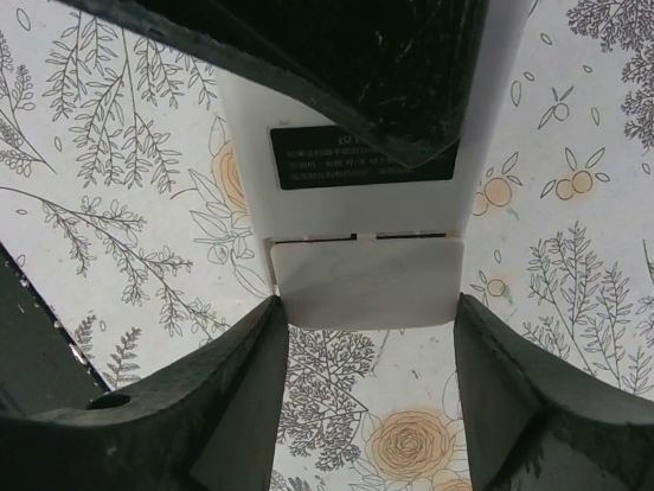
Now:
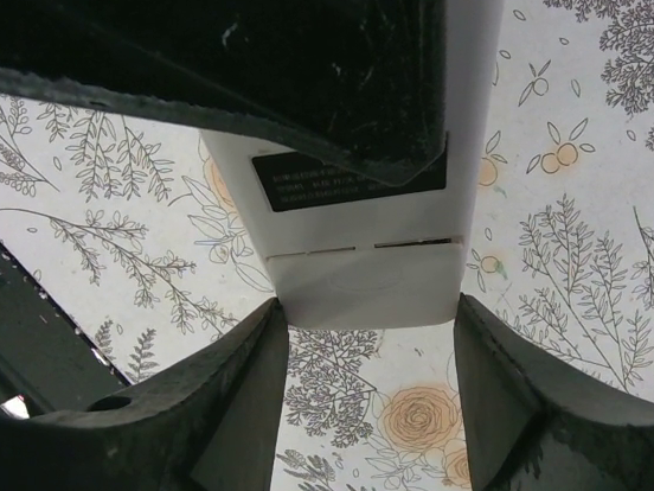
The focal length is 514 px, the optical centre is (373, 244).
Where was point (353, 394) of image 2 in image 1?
[343, 414]
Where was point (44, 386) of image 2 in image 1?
[12, 381]
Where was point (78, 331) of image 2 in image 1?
[57, 324]
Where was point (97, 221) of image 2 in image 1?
[93, 208]
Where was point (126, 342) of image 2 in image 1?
[108, 340]
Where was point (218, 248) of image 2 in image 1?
[218, 248]
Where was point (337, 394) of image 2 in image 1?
[326, 412]
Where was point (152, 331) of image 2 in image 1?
[137, 330]
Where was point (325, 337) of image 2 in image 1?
[320, 351]
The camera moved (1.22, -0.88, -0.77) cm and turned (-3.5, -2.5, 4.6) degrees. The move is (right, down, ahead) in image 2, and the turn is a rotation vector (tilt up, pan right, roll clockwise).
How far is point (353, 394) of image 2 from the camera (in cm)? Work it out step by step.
Match in image 1: (343, 414)
Lens distortion: small
Corrected for the turn = (343, 414) rotated by (3.5, 2.5, -4.6) degrees = (378, 381)
Shift in x = 378 - 353 = 25 px
Pixels from centre = 378 - 373 = 5 px
Depth = (focal length · move right - pixels from centre · move ahead) / shift = (514 · 1.22 - 5 · (-0.77)) / 25 = (627.08 - (-3.85)) / 25 = 630.93 / 25 = 25.2 cm
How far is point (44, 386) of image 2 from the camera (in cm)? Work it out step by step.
Match in image 1: (12, 381)
Lens distortion: small
Corrected for the turn = (12, 381) rotated by (3.5, 2.5, -4.6) degrees = (60, 371)
Shift in x = 60 - 44 = 16 px
Pixels from centre = 60 - 373 = -313 px
Depth = (focal length · move right - pixels from centre · move ahead) / shift = (514 · 1.22 - (-313) · (-0.77)) / 16 = (627.08 - 241.01) / 16 = 386.07 / 16 = 24.1 cm
